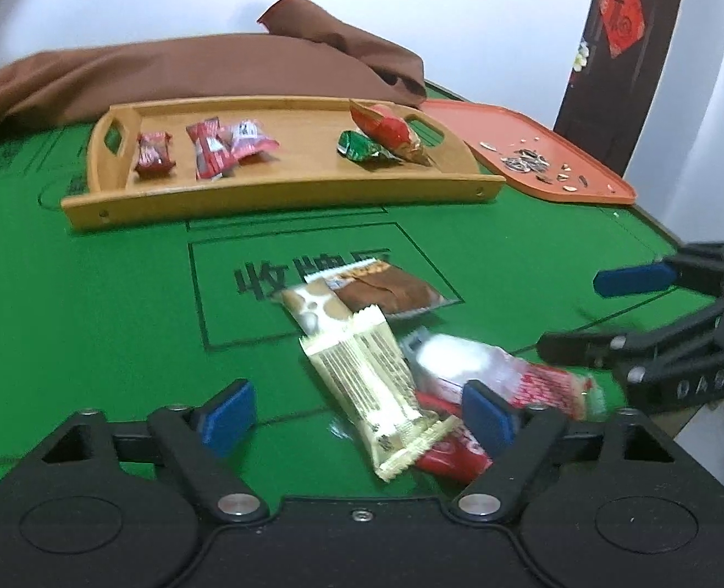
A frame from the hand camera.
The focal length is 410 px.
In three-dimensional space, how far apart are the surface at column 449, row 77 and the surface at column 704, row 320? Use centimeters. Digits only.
123.9
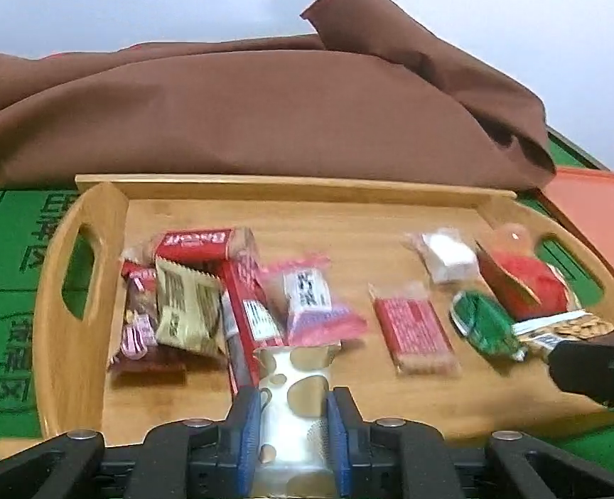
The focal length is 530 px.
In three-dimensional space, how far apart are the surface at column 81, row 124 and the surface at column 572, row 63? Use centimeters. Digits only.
105.0
